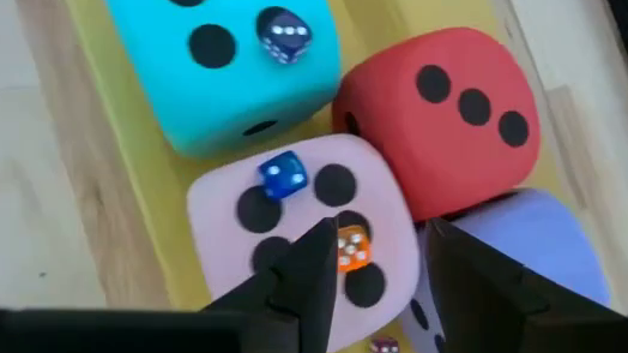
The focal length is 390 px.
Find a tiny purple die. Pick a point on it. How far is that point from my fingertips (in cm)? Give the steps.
Where the fingertips would meet: pixel (387, 234), depth ≈ 10.9 cm
Tiny purple die: pixel (288, 37), depth ≈ 13.8 cm
Forward = object depth − fingertip depth = 13.8 − 10.9 = 2.9 cm
Right of the fingertips ≈ -3.2 cm
Down from the fingertips ≈ -6.4 cm
Distance = √(forward² + right² + down²) = √(2.9² + (-3.2)² + (-6.4)²) = 7.7 cm
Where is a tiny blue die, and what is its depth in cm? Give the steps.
Pixel: (282, 171)
Edge pixels: (264, 185), (302, 165)
Size in pixels = √((302 − 264)² + (185 − 165)²) = 43 px
Physical size ≈ 1.5 cm
Depth = focal length × physical size / size in pixels = 390 × 1.5 / 43 = 13.6 cm
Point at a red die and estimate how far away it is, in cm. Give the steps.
Pixel: (434, 99)
Edge pixels: (405, 42), (472, 204)
Size in pixels = √((472 − 405)² + (204 − 42)²) = 175 px
Physical size ≈ 7.6 cm
Depth = focal length × physical size / size in pixels = 390 × 7.6 / 175 = 16.9 cm
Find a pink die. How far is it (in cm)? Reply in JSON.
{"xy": [245, 225], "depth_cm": 13.9}
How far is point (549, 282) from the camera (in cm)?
6.9
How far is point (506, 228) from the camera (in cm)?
17.0
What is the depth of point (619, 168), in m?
0.300
